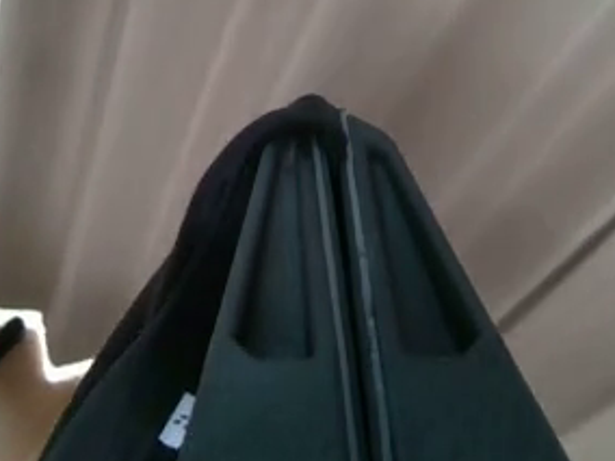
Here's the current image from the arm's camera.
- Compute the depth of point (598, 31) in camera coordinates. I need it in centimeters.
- 57.9 cm
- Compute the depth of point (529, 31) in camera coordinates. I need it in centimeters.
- 61.8 cm
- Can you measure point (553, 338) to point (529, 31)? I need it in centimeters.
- 38.5 cm
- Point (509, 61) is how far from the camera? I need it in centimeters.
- 63.6 cm
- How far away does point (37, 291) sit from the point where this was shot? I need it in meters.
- 1.338 m
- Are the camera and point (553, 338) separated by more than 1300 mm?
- no
